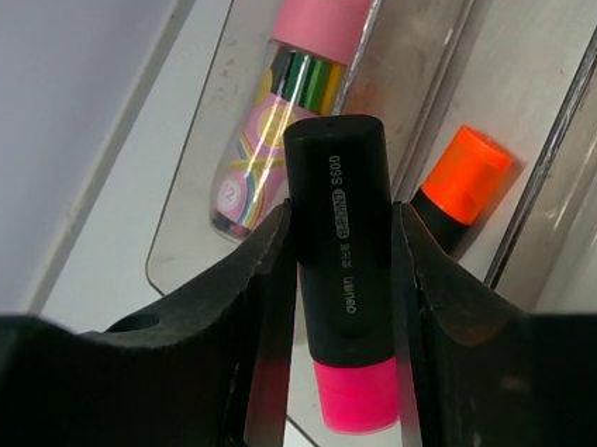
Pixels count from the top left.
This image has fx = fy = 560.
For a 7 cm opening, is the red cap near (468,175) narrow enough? yes
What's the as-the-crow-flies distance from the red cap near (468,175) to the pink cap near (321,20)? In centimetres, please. approx. 9.3 cm
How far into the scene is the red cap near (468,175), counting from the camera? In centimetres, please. approx. 21.9 cm
